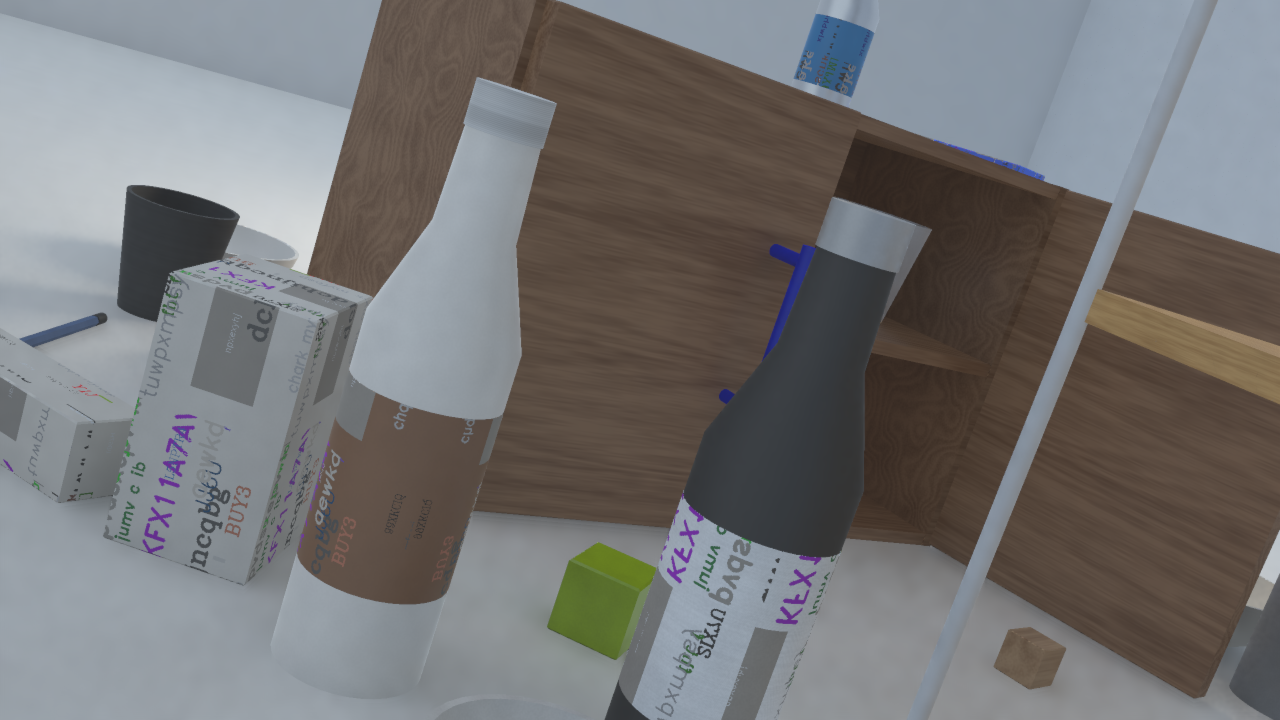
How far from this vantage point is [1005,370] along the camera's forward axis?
35.56 inches

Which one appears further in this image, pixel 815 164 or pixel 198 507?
pixel 815 164

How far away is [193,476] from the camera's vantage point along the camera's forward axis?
0.527m

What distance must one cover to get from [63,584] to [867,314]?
0.320m

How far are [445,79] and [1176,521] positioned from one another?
0.525 meters

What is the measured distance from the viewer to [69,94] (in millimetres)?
1764

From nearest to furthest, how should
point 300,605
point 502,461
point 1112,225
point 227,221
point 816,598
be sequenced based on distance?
point 816,598, point 300,605, point 1112,225, point 502,461, point 227,221

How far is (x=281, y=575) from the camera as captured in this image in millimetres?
555

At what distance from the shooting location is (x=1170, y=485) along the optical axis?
810 mm

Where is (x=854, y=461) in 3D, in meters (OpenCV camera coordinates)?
(0.073, 0.035, 0.436)

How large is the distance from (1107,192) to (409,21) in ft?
12.557

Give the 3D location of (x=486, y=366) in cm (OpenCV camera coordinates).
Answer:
(-5.5, 0.2, 45.7)

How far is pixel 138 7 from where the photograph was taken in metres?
2.689

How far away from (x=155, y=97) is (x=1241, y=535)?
1.784 meters

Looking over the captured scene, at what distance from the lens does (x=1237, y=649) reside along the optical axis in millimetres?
937

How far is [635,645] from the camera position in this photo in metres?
0.460

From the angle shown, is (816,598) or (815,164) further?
(815,164)
